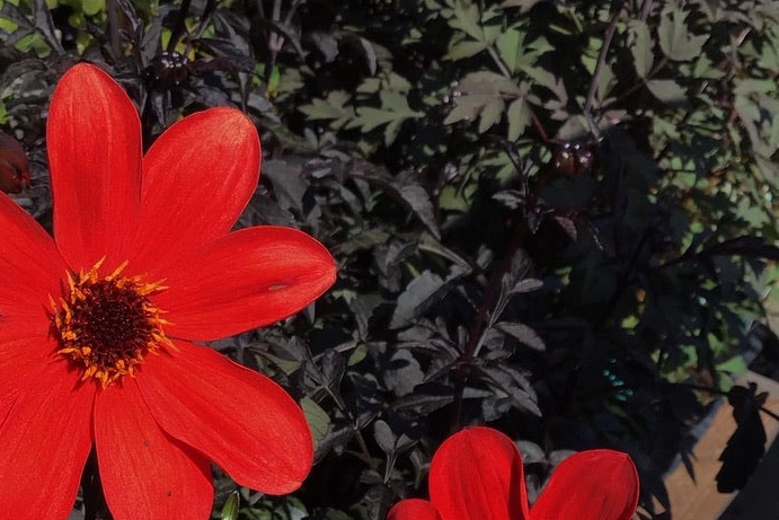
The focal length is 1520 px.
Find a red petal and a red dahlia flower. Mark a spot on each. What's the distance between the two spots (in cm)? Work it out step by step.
Red petal: at (95, 167), depth: about 32.1 cm
Red dahlia flower: at (100, 325), depth: about 32.5 cm
Offset across the image: about 3.3 cm
Depth offset = 32.5 - 32.1 = 0.4 cm
Distance = sqrt(offset across the image^2 + depth offset^2) = sqrt(3.3^2 + 0.4^2) = 3.3 cm
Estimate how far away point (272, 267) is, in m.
0.328
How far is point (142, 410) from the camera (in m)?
0.329
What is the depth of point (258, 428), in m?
0.323
